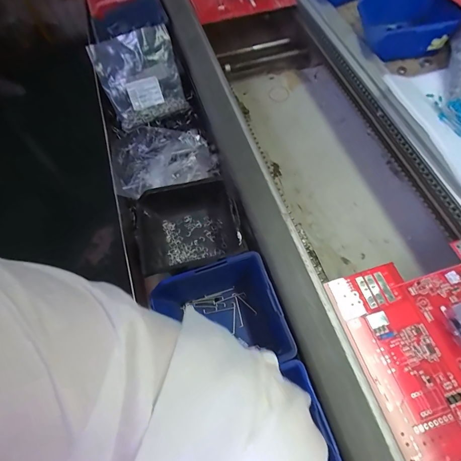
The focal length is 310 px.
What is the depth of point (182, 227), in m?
0.37
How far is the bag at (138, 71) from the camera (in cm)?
48.7
